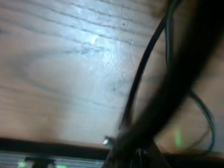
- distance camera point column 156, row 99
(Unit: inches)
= 7.4
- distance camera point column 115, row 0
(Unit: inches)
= 4.6
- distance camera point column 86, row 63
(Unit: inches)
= 6.3
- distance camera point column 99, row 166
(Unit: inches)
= 11.4
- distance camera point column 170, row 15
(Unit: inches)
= 4.8
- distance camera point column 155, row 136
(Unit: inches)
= 9.7
